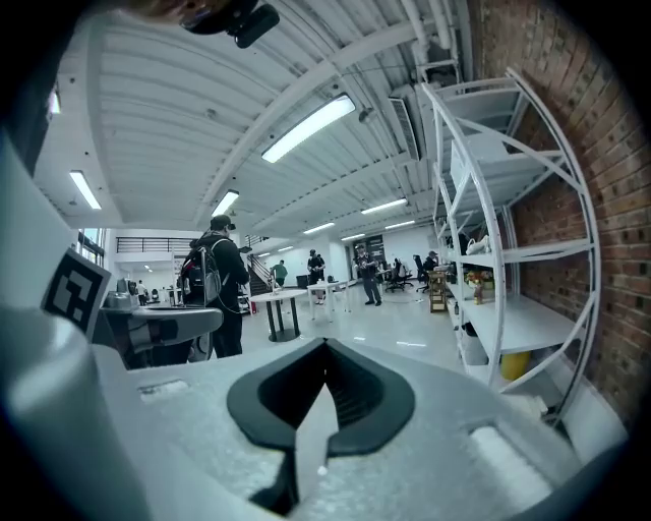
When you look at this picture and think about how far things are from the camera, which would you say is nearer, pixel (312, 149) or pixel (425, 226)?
Pixel (312, 149)
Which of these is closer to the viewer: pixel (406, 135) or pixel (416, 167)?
Pixel (406, 135)
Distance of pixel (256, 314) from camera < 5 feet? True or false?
False
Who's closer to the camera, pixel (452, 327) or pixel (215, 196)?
Pixel (452, 327)
